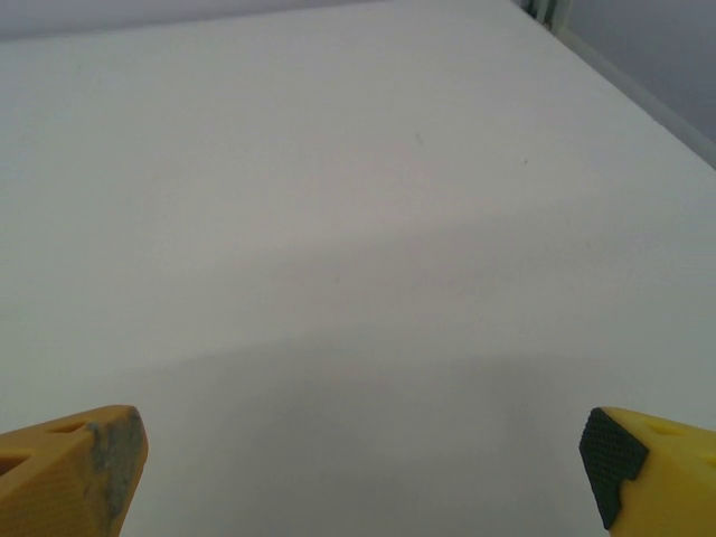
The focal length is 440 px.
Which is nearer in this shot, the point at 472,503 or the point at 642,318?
the point at 472,503

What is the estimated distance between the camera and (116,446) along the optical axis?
3.38 inches

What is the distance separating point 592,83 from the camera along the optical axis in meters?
0.31

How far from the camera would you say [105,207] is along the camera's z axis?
0.769ft

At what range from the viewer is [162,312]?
189mm

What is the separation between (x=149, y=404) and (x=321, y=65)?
276 millimetres

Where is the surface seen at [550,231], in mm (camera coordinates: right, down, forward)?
(95, -18, 217)

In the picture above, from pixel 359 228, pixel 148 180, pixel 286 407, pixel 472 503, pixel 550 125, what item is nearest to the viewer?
pixel 472 503

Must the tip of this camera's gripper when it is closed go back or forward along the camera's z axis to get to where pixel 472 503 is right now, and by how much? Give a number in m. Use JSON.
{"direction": "forward", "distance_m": 0.045}

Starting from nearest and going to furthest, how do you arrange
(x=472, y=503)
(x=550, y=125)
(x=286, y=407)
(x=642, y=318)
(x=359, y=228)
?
(x=472, y=503) < (x=286, y=407) < (x=642, y=318) < (x=359, y=228) < (x=550, y=125)

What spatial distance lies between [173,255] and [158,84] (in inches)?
7.21

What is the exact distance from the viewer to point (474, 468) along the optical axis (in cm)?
14.5

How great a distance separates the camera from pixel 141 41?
37.3 centimetres

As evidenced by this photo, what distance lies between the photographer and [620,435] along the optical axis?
8.2cm

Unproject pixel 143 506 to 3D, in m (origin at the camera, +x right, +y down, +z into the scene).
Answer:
(-0.070, 0.077, 0.140)

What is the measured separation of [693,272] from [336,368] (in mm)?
168

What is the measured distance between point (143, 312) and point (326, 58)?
250 mm

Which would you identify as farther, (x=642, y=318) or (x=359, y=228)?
(x=359, y=228)

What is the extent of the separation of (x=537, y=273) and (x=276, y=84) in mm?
231

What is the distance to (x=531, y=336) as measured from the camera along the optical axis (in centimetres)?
17.8

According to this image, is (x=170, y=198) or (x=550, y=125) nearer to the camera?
(x=170, y=198)

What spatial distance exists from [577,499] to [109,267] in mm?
214

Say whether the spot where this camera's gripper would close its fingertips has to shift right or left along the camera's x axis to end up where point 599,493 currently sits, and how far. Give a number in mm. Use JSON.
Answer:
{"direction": "right", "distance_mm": 48}

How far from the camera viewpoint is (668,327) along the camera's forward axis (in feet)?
0.59

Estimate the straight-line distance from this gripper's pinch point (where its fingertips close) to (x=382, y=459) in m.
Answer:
0.06

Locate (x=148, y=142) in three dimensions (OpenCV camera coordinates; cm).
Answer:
(-13.4, -7.9, 27.4)

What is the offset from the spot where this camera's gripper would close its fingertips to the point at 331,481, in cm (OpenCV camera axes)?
(-1.0, 3.5, 5.0)
